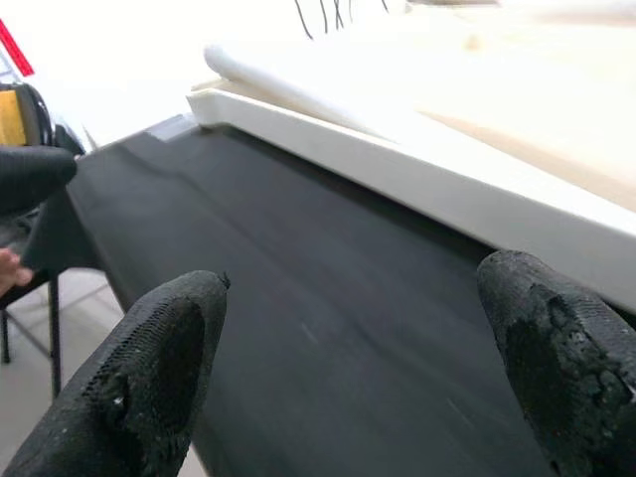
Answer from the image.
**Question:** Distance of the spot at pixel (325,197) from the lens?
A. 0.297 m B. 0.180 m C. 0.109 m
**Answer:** A

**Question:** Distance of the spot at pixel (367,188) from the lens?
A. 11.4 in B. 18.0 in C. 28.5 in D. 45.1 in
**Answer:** A

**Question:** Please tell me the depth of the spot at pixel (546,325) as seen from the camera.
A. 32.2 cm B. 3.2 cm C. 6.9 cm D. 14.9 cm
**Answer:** C

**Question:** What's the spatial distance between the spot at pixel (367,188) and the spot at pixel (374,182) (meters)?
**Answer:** 0.016 m

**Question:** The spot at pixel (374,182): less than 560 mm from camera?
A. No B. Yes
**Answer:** B

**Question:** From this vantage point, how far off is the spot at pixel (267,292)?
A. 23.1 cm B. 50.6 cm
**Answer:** A

